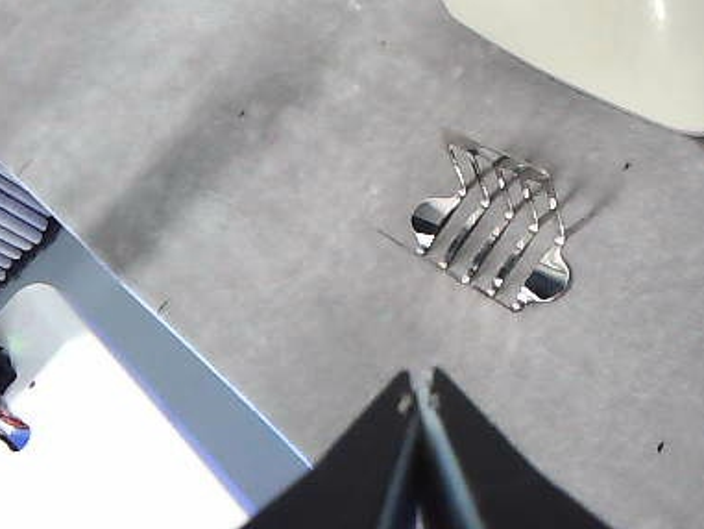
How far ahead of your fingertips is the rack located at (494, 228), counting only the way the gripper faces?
0.36 metres
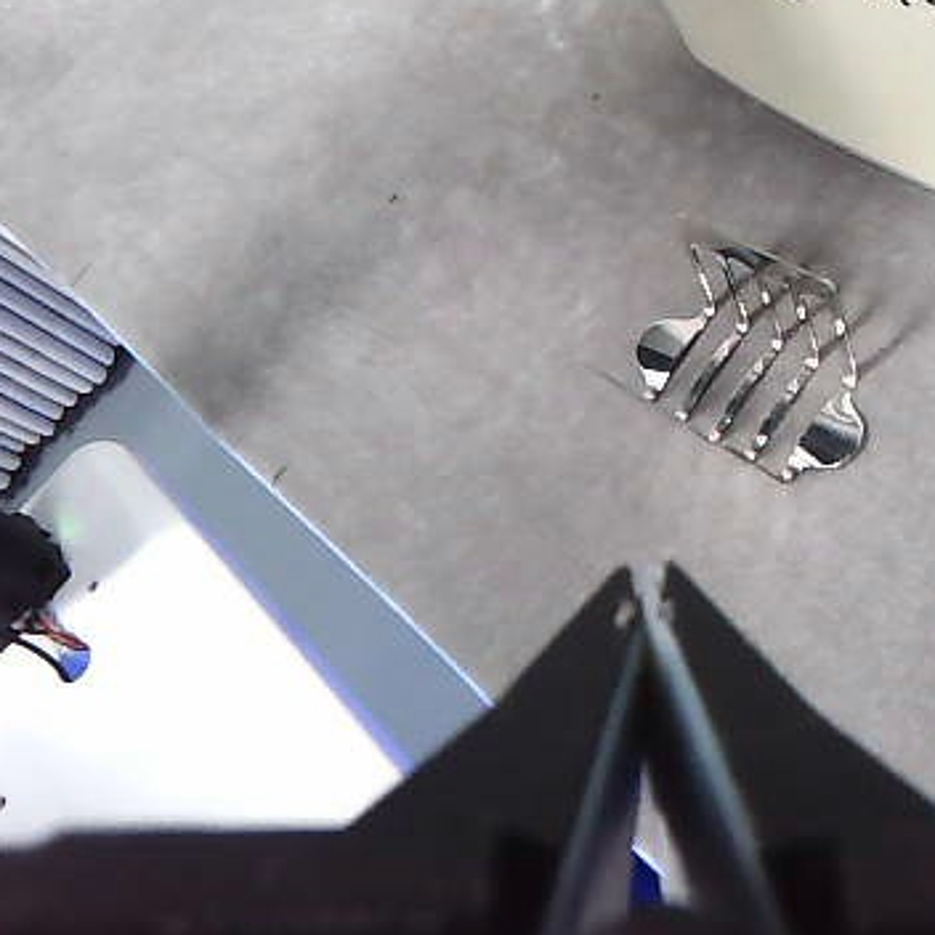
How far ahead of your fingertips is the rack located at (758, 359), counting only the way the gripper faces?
0.37 metres
